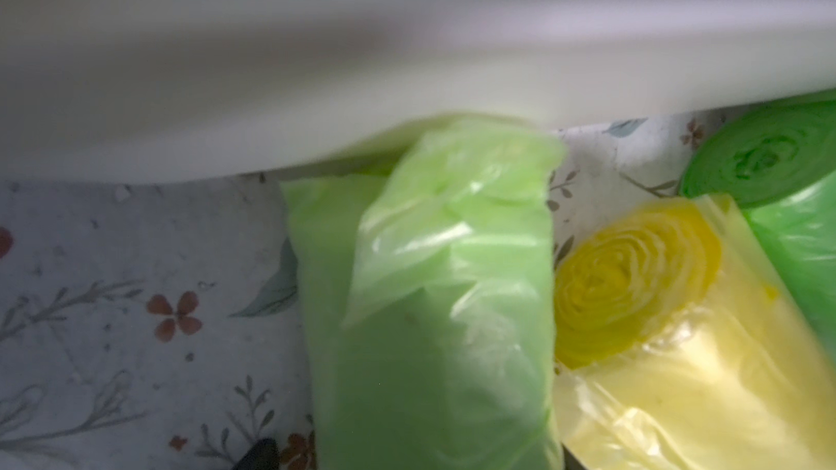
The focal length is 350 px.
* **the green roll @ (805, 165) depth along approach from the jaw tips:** 34 mm.
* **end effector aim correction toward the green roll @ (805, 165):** 111 mm right, then 66 mm up.
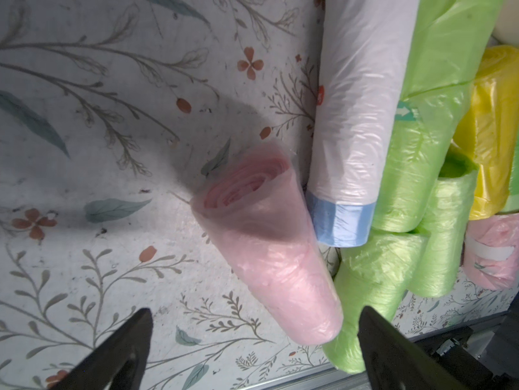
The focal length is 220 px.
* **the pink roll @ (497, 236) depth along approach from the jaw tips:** 135 mm.
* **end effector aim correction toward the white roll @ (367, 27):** 51 mm right, then 106 mm up.
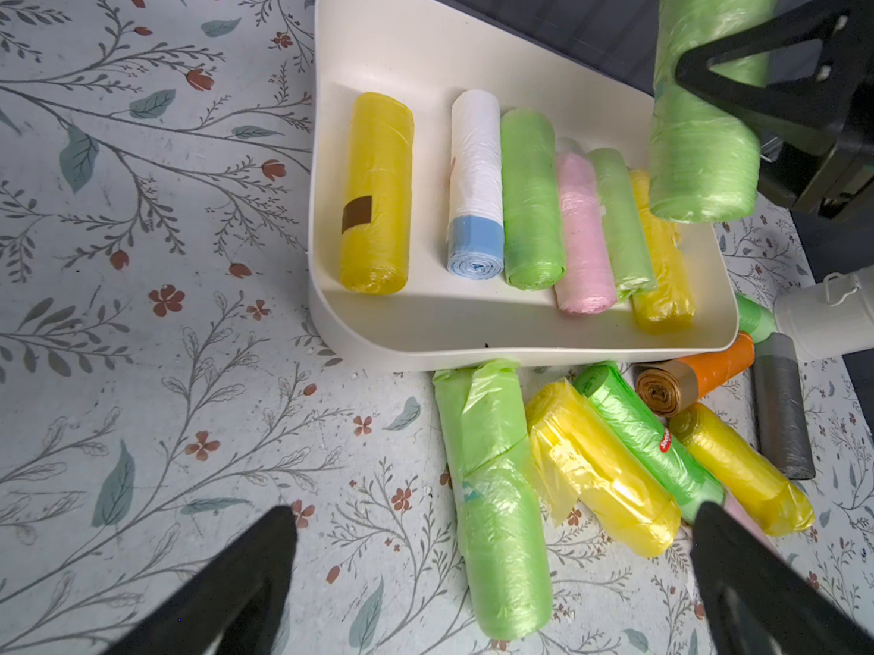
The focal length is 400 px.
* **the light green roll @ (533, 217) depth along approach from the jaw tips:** 243 mm.
